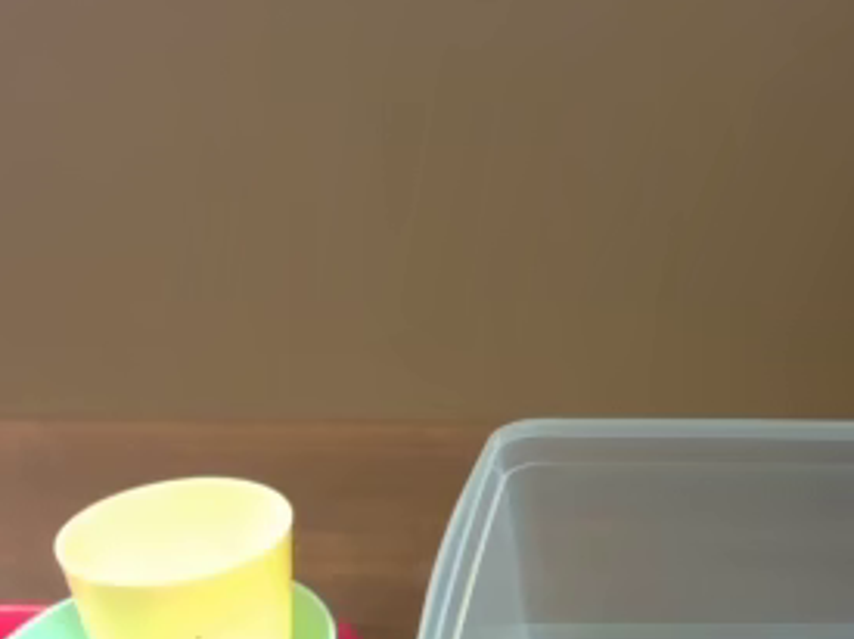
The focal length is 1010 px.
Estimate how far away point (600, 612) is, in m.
0.41
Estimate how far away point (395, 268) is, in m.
0.59
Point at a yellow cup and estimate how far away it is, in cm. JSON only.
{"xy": [172, 553], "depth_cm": 33.6}
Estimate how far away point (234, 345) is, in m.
0.62
